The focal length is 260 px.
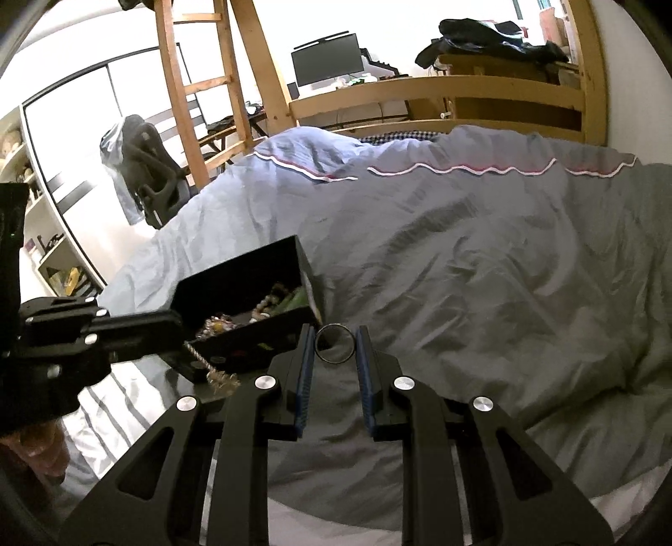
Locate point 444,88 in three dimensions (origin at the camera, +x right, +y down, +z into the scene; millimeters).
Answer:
(312, -528, 561)

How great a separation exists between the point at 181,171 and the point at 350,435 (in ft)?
5.075

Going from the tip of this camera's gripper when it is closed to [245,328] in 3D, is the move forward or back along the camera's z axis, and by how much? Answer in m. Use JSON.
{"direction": "forward", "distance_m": 0.079}

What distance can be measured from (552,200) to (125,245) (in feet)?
8.041

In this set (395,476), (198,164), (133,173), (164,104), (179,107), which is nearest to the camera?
(395,476)

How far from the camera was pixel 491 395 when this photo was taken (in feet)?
0.505

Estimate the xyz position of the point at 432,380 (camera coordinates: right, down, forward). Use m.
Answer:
(0.075, 0.085, 0.181)

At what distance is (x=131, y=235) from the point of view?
1.668m

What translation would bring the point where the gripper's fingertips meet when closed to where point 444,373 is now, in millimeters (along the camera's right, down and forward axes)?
(85, 44, 53)

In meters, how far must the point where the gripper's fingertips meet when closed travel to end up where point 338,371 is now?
0.104

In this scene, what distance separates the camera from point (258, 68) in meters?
0.655

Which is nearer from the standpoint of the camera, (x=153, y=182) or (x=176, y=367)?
(x=176, y=367)

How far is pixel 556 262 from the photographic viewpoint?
0.194m

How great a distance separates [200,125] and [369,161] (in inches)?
98.89

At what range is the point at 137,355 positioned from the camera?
9.0cm

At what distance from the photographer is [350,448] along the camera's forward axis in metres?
0.170

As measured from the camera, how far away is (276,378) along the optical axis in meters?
0.080

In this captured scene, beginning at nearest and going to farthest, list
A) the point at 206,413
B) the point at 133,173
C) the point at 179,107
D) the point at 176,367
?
1. the point at 206,413
2. the point at 176,367
3. the point at 179,107
4. the point at 133,173

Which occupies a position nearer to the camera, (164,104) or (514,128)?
(514,128)

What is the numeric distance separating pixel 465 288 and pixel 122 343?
0.262 m

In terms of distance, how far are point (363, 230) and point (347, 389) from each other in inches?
8.50

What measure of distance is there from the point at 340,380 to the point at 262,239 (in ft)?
0.874

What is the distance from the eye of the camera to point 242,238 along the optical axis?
41.6cm

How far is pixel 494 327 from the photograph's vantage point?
0.621 feet

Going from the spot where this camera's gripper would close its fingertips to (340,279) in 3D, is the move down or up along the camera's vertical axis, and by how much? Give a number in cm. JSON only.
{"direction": "up", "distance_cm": 2.9}

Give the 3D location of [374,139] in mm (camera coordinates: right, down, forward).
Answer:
(116, -408, 722)
